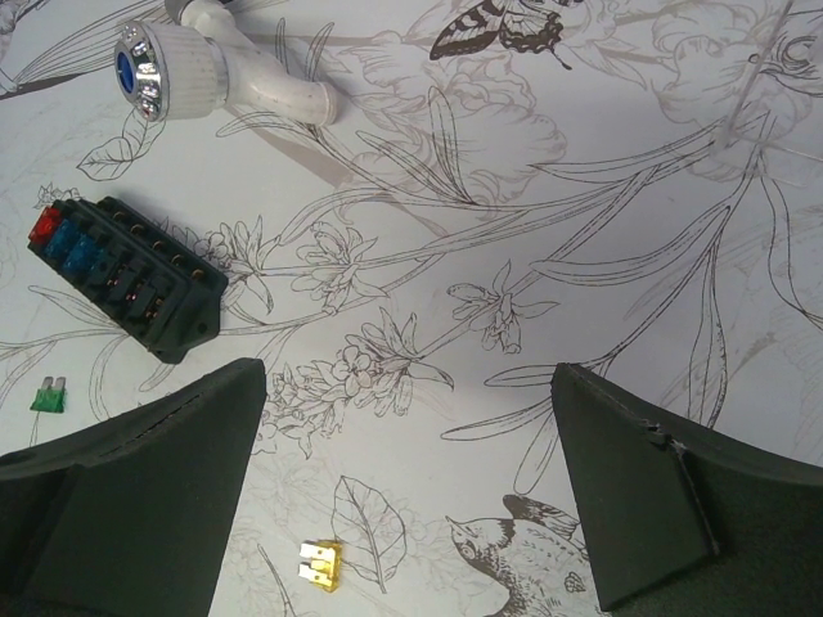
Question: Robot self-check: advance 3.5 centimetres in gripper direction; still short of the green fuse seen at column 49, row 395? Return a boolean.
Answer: true

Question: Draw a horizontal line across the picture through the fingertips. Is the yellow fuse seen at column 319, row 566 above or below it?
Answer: below

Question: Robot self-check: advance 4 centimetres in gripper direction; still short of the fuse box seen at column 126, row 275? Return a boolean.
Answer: true

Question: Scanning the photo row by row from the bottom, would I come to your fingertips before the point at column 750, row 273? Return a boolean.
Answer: true

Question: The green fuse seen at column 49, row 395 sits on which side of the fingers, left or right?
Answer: left

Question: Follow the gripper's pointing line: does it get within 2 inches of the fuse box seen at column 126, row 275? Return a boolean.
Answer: false

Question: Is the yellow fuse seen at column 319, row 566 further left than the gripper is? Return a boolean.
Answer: true

